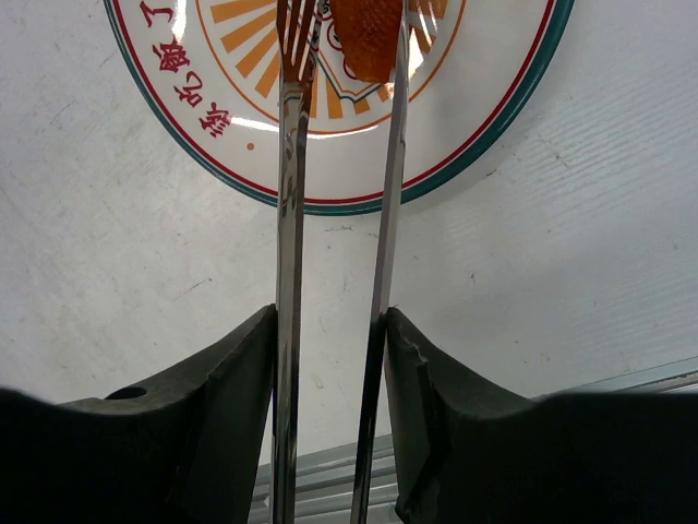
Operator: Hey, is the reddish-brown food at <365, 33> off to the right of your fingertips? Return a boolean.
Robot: True
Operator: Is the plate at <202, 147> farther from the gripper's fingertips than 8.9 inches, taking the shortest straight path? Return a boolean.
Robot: False
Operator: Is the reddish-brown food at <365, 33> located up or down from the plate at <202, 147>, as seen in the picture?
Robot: Up.
